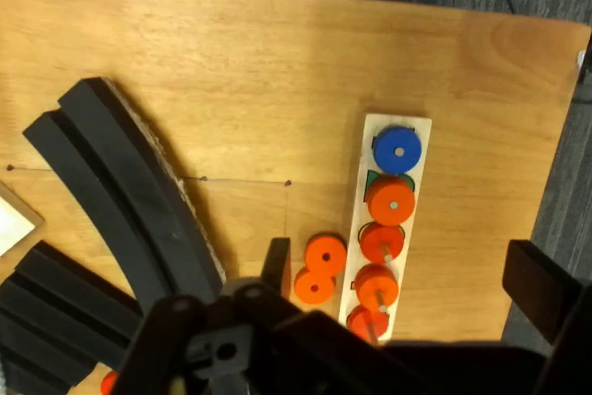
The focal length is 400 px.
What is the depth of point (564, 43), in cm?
31.7
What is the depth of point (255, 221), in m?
0.345
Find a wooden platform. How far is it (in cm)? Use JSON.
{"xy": [255, 78], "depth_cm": 30.4}
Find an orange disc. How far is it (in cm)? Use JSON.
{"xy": [389, 196], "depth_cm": 31.3}
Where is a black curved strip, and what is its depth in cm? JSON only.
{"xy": [94, 108], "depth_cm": 26.2}
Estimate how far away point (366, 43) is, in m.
0.302
